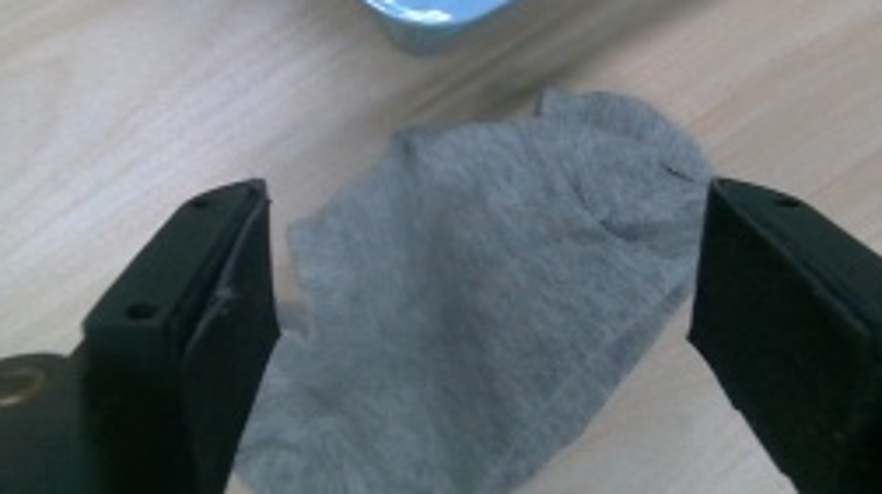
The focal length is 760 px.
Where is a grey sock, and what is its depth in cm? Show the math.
Pixel: (498, 261)
Edge pixels: (249, 486), (678, 126)
Apparent size = sqrt((678 - 249)**2 + (486 - 126)**2) = 560 px
Physical size ~ 15.6 cm
Distance = focal length * physical size / apparent size = 760 * 15.6 / 560 = 21.2 cm
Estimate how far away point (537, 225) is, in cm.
21.0
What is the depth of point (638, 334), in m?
0.211
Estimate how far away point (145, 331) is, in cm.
6.8
